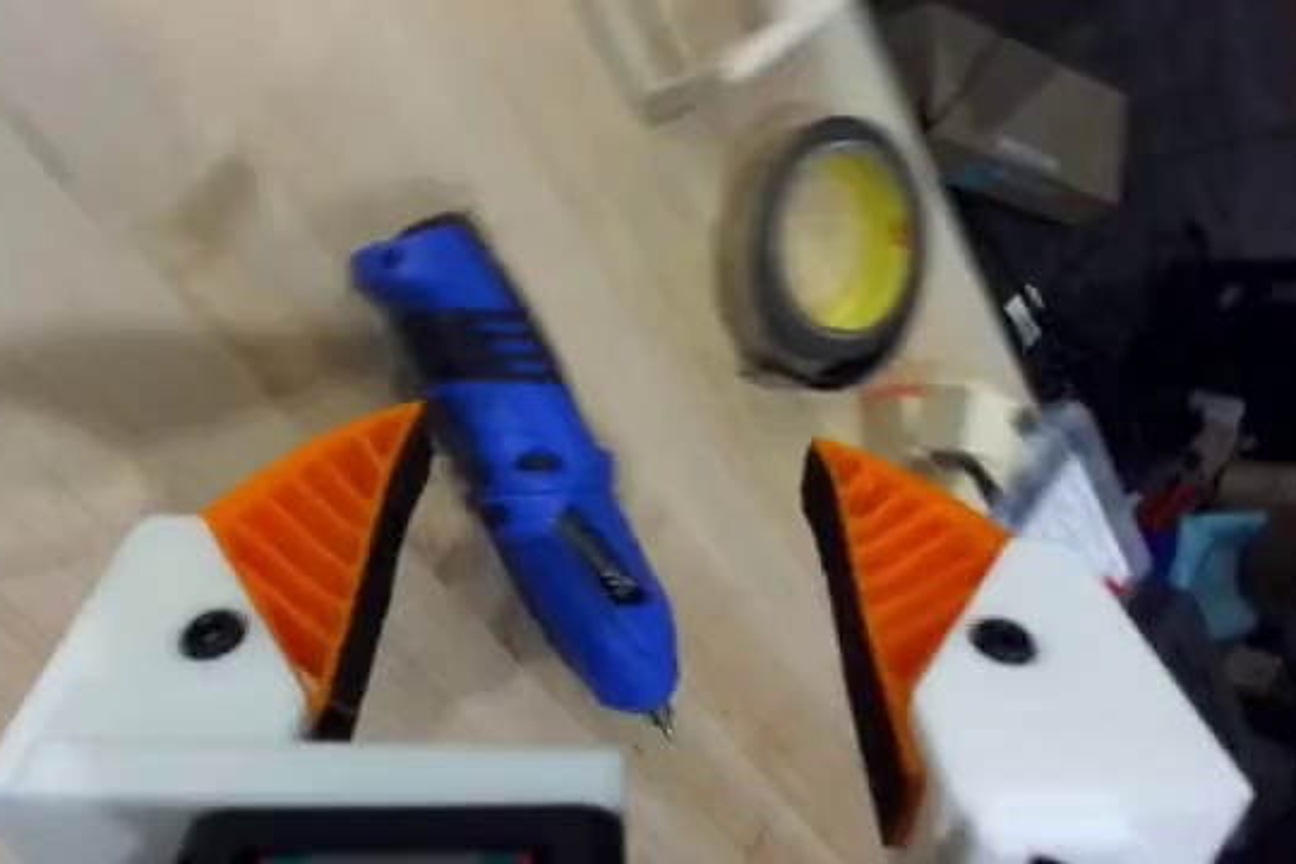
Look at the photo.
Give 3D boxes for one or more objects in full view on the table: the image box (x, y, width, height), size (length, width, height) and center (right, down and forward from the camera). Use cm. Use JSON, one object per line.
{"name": "blue electric screwdriver", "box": [353, 214, 324, 523], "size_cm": [19.9, 4.6, 4.3], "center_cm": [-4.2, 2.0, 31.6]}
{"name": "black tape roll", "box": [722, 118, 204, 271], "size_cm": [10.8, 10.2, 2.6], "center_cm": [7.0, -7.6, 39.2]}

